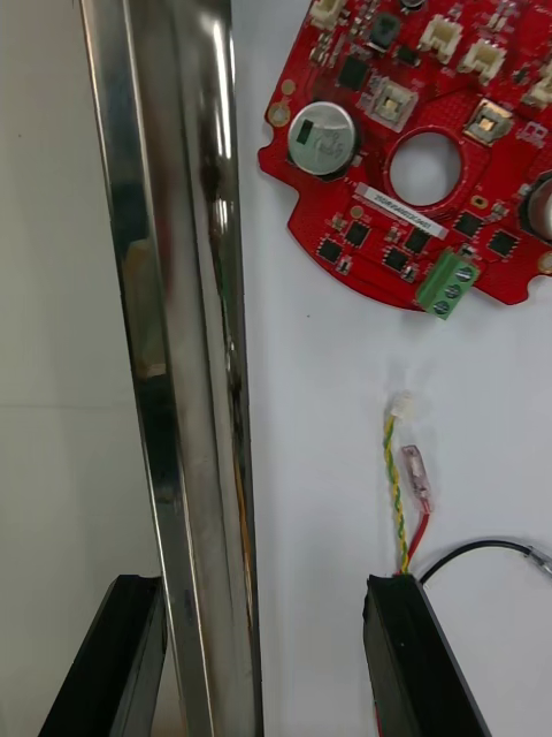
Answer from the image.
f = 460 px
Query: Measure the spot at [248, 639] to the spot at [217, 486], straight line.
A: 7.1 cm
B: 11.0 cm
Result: A
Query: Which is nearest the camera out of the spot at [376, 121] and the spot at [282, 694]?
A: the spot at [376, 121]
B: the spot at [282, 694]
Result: A
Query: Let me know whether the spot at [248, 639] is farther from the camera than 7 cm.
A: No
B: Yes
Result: B
